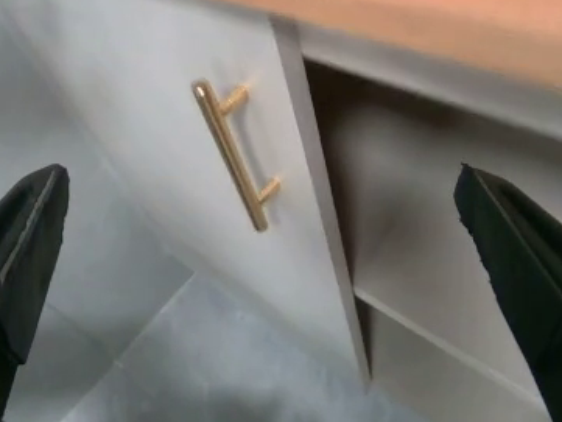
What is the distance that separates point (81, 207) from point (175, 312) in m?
0.379

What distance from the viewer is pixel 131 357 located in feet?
3.439

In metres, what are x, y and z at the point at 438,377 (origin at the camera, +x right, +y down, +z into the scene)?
(0.233, 0.250, 0.805)

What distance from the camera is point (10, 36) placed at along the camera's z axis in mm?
587

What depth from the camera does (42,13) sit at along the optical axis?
0.507 m

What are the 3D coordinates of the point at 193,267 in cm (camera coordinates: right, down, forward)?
(-17.6, 11.1, 101.2)

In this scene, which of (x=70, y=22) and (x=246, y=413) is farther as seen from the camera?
(x=246, y=413)

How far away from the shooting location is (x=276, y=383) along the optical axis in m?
0.986

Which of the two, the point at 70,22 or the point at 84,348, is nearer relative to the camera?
the point at 70,22

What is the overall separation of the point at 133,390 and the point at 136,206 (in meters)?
0.427

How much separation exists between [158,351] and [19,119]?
2.015 ft

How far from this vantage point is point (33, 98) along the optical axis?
648 mm

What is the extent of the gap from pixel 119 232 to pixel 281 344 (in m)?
0.389

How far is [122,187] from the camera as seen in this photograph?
831mm

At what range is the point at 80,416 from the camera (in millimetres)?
1007

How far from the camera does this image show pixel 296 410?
3.122 ft

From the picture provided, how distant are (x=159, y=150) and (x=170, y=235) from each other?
0.329m

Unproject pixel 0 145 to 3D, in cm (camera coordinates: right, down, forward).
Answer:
(-37.5, -8.7, 64.6)

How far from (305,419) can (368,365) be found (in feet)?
0.705

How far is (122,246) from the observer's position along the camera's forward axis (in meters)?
0.896
